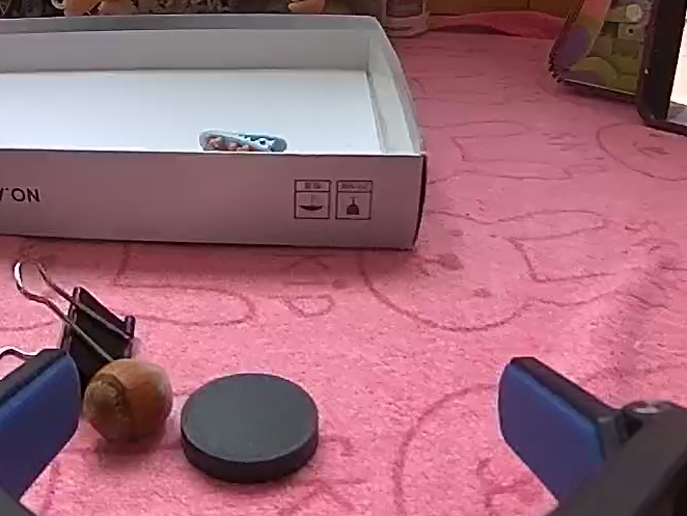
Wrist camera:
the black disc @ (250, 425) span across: 1.3 inches
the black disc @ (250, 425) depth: 7.0 inches
